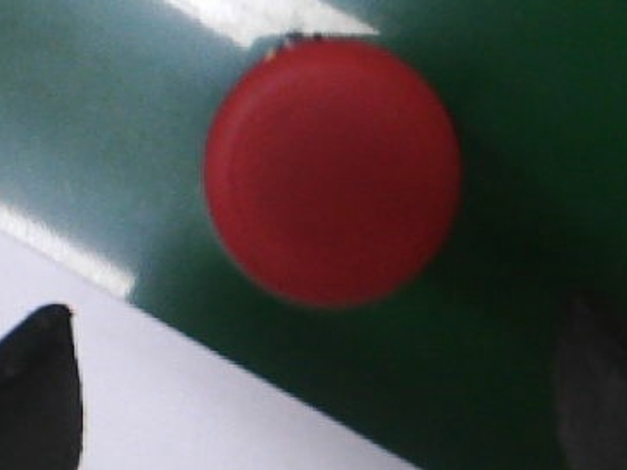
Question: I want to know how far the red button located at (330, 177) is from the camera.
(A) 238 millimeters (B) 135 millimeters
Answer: (B)

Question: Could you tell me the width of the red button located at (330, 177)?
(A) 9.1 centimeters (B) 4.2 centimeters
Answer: (B)

